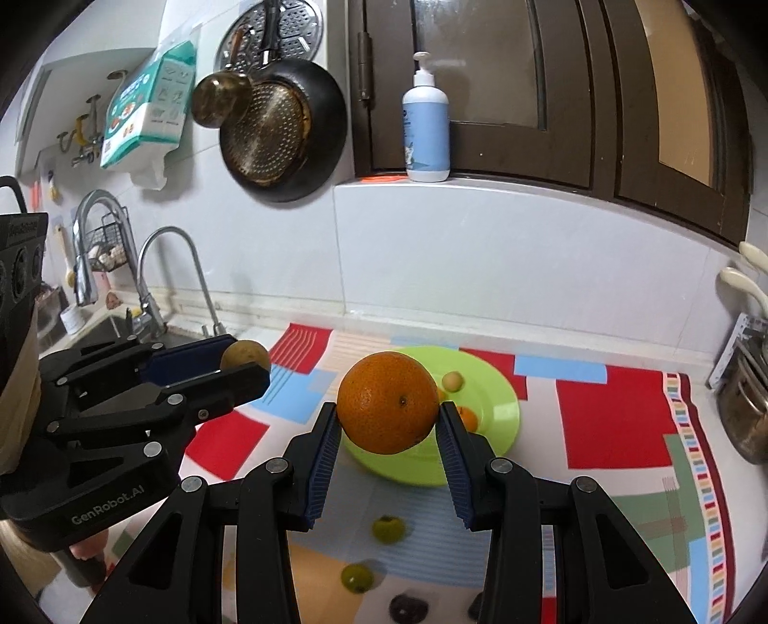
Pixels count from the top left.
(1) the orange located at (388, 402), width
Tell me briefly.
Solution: The orange located at (388, 402) is approximately 3.8 cm in width.
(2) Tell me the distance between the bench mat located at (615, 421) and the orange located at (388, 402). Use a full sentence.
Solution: The vector from the bench mat located at (615, 421) to the orange located at (388, 402) has a length of 37.7 cm.
